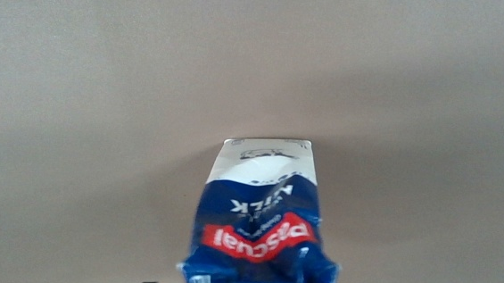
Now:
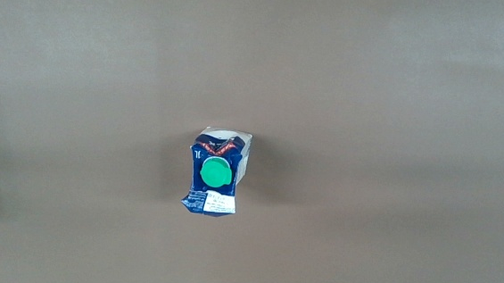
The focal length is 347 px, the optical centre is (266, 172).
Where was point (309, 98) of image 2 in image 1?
[413, 53]
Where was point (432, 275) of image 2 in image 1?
out of view
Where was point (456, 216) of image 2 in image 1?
out of view
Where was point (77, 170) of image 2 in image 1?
[13, 255]
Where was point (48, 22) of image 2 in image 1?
out of view
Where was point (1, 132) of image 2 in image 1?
out of view
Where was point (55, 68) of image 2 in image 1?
out of view
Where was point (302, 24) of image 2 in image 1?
out of view
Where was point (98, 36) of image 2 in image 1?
out of view
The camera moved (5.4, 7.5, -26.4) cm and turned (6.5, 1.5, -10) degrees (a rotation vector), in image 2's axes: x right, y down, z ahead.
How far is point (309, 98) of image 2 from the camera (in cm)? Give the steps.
In image 1: (413, 53)
Lens distortion: small
Corrected for the turn = (413, 53) rotated by (-6.5, -1.5, 10) degrees = (413, 122)
Disparity in x = 413 − 309 = 104 px
Pixels from centre = 413 − 266 = 147 px
Depth = (focal length × move right − pixels from centre × move ahead) ÷ disparity = (347 × 5.4 − 147 × (-26.4)) ÷ 104 = (1873.8 − (-3880.8)) ÷ 104 = 5754.6 ÷ 104 = 55.3 cm
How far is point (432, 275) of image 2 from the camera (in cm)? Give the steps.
In image 1: out of view, so can't triangulate
Depth ≈ 62.8 cm
